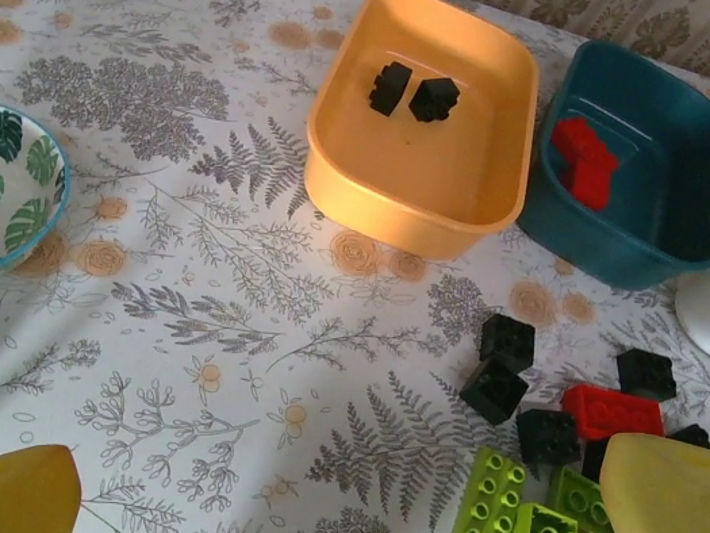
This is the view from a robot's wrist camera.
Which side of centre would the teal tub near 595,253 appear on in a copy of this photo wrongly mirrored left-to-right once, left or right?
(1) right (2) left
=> (2) left
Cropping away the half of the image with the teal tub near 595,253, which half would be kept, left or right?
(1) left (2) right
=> (1) left
